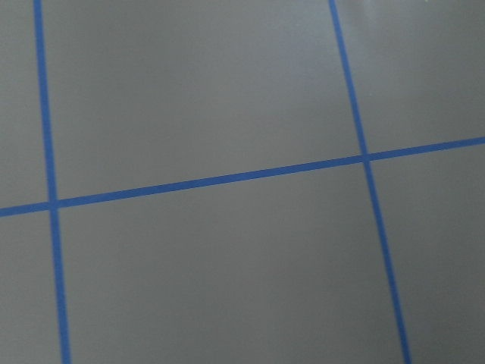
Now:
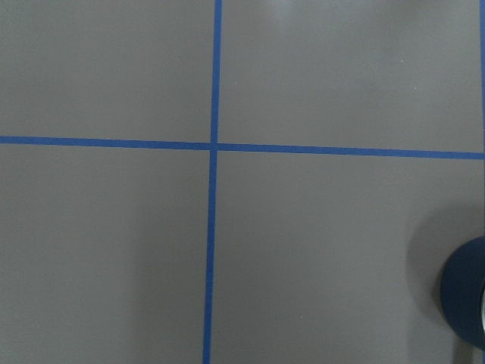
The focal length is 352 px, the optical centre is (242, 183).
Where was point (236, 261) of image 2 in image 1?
[414, 268]
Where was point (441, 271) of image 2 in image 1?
out of view
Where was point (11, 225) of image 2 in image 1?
[188, 277]
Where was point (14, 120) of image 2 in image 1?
[169, 167]
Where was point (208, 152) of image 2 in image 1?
[361, 164]
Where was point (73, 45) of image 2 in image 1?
[212, 83]
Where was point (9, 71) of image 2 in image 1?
[155, 119]
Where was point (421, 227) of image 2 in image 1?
out of view
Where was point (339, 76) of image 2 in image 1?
[458, 72]
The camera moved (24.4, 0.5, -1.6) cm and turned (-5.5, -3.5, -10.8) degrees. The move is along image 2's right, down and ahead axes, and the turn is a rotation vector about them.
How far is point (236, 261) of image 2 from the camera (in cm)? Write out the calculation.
Same point in image 1: (414, 268)
Lens distortion: small
Without the rotation = (414, 268) rotated by (5.5, 3.5, 10.8) degrees = (421, 268)
Parallax in x = 421 − 236 = 185 px
Pixels from centre = 421 − 242 = 179 px
Depth = (focal length × move right − pixels from centre × move ahead) / parallax = (352 × 24.4 − 179 × (-1.6)) / 185 = (8588.8 − (-286.4)) / 185 = 8875.2 / 185 = 48.0 cm
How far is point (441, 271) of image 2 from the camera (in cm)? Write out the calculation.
Same point in image 1: out of view, so can't triangulate
Depth ≈ 50.5 cm
